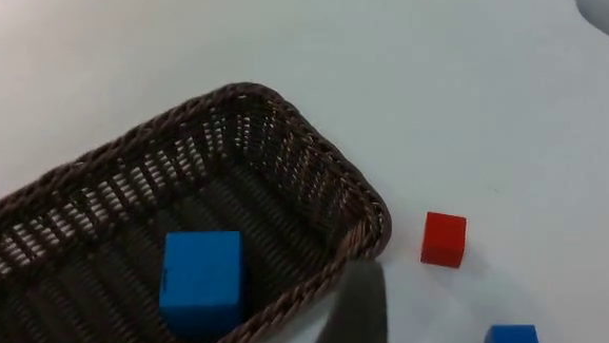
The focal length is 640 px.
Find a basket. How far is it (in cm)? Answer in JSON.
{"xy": [230, 160], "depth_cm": 53.2}
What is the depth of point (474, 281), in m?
0.476
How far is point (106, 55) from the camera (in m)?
0.620
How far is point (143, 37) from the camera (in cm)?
63.7
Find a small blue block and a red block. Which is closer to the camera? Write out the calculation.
Small blue block: at (199, 292), depth ≈ 40.0 cm
Red block: at (444, 245), depth ≈ 46.5 cm
Depths: 40.0 < 46.5
Closer: small blue block
